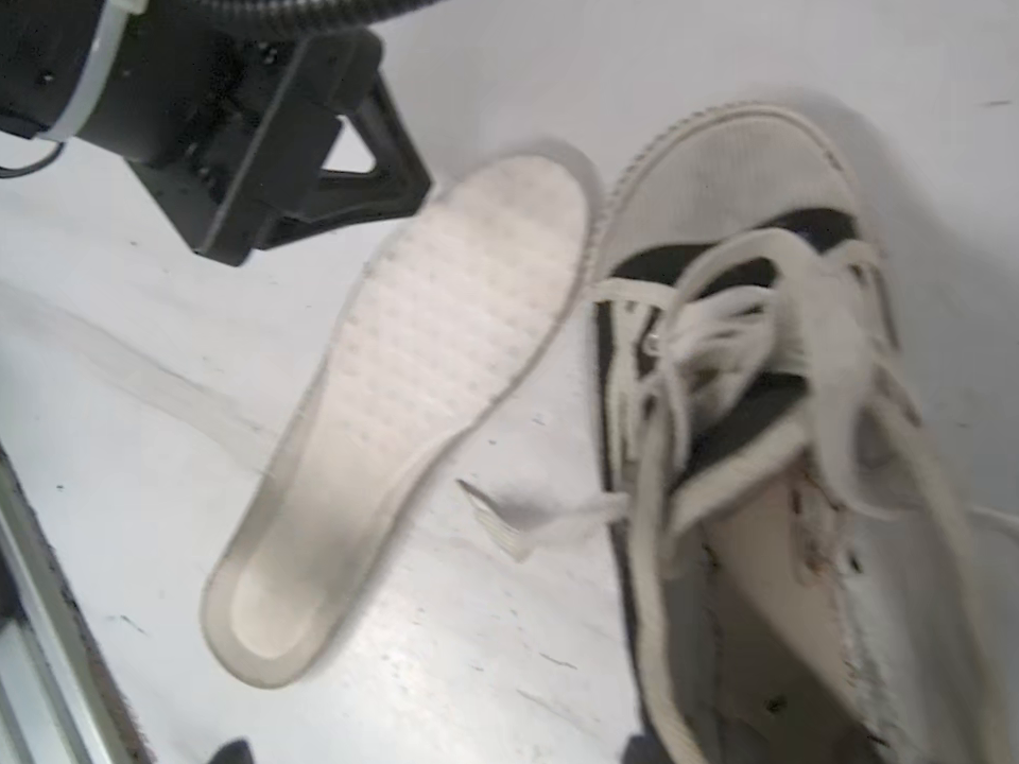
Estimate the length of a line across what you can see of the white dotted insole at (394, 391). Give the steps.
Physical span: about 24.1 cm
Edges: (210, 645), (559, 164)
Span in the image = sqrt((559 - 210)^2 + (645 - 164)^2) = 594 px
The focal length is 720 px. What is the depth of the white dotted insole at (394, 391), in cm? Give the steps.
Depth = focal length * physical span / span in the image = 720 * 24.1 / 594 = 29.2 cm
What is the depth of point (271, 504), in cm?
31.3
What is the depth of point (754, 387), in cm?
17.9
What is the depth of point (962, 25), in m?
0.246
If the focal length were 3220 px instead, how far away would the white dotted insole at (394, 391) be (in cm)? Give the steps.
Depth = focal length * physical span / span in the image = 3220 * 24.1 / 594 = 130.6 cm
